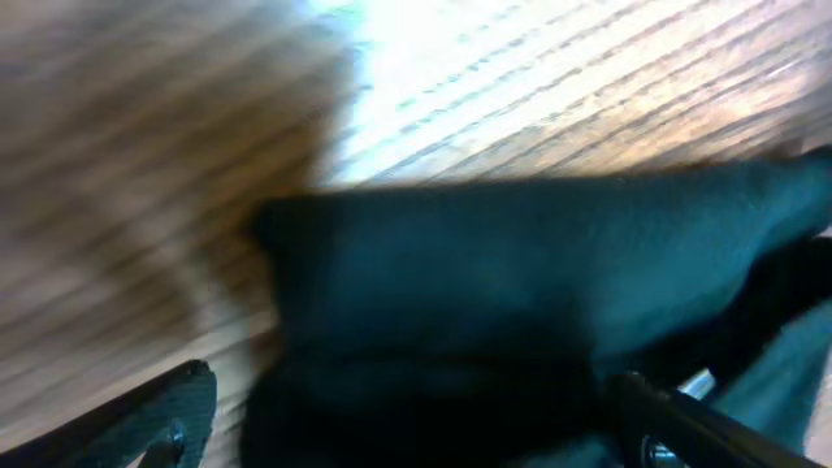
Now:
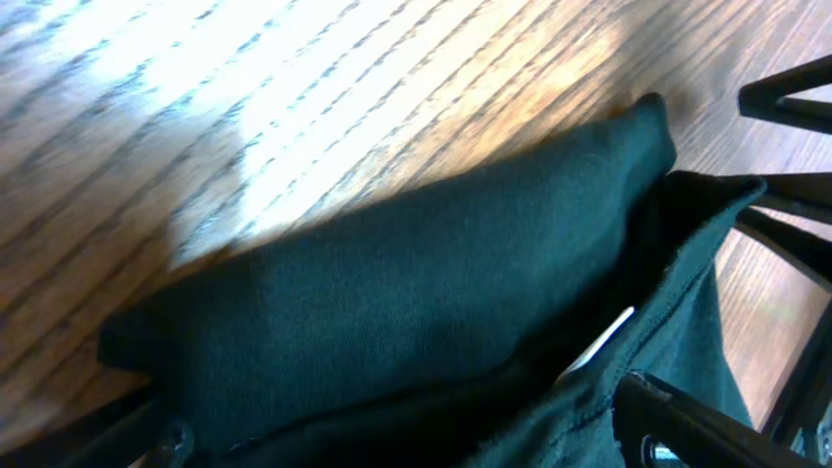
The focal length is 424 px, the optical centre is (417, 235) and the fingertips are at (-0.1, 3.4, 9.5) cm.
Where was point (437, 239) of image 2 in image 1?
[557, 235]
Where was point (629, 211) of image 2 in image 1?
[757, 263]
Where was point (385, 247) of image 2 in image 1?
[507, 227]
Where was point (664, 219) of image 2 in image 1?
[792, 283]
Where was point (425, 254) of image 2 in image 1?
[542, 246]
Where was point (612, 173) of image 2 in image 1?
[757, 221]
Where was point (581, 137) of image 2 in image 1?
[735, 174]
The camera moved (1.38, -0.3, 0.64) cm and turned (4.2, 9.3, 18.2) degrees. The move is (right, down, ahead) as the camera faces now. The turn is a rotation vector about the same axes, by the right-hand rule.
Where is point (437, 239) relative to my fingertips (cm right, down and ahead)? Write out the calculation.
Match in image 1: (557, 235)
Lens distortion: small
Corrected for the turn = (557, 235) rotated by (-4.2, -9.3, -18.2) degrees = (483, 234)
Shift in x = 483 - 437 = 46 px
Pixels from centre = 483 - 417 = 66 px
Depth = (focal length * move right - pixels from centre * move ahead) / shift = (424 * 1.38 - 66 * 0.64) / 46 = (585.12 - 42.24) / 46 = 542.88 / 46 = 11.8 cm
Right of the camera = (x - centre x) * depth / focal length = (437 - 417) * 11.8 / 424 = 0.6 cm
Down from the camera = (y - centre y) * depth / focal length = (239 - 235) * 11.8 / 424 = 0.1 cm
Offset = (right, down, depth) - fingertips = (0.6, 0.1, 11.8) - (-0.1, 3.4, 9.5) = (0.7, -3.3, 2.3) cm
Would closing now pinch that exact spot? no
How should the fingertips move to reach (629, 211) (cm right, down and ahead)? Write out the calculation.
Match in image 1: (757, 263)
Lens distortion: small, but the shift is too small to rely on once the turn is undone
Depth by eye ~ 16.0 cm
Right of the camera = (x - centre x) * depth / focal length = (629 - 417) * 16.0 / 424 = 8.0 cm
Down from the camera = (y - centre y) * depth / focal length = (211 - 235) * 16.0 / 424 = -0.9 cm
Offset = (right, down, depth) - fingertips = (8.0, -0.9, 16.0) - (-0.1, 3.4, 9.5) = (8.1, -4.3, 6.5) cm
Would closing now pinch that exact spot? no
